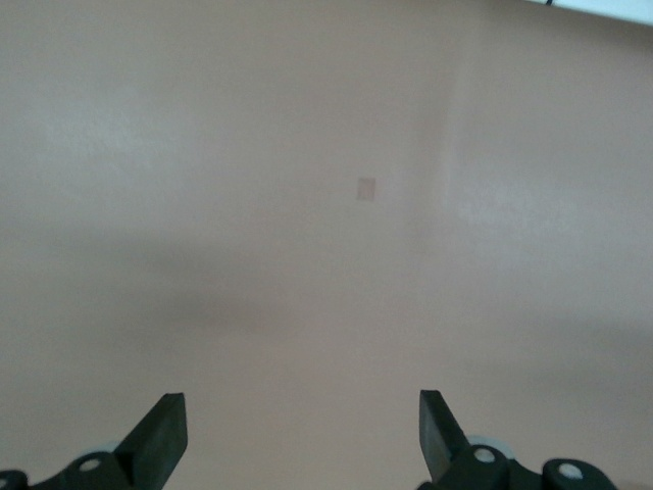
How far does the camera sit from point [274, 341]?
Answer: 21.5in, roughly.
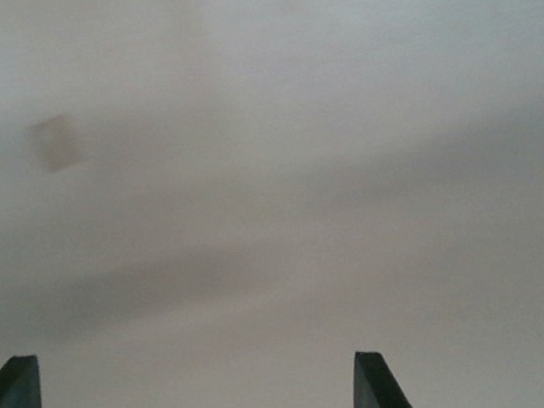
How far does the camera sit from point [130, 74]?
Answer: 11.4in, roughly.
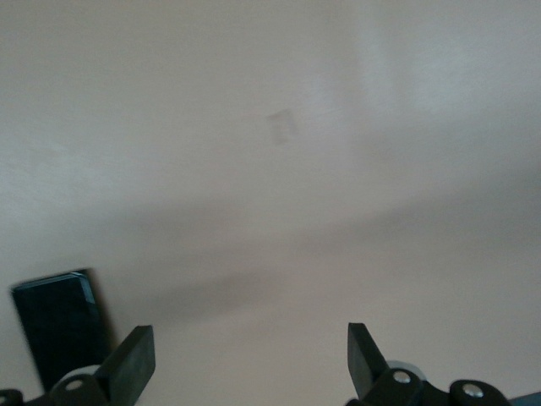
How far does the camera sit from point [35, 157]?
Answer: 11.8in, roughly.
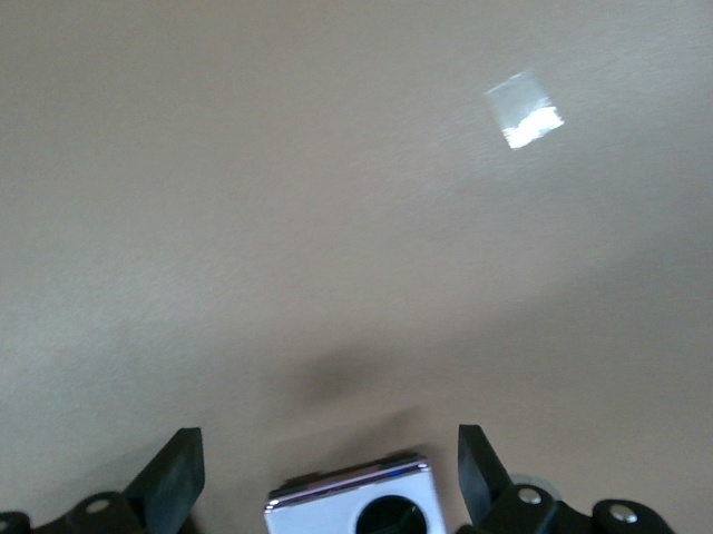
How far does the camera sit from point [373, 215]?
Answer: 7.6in, roughly.
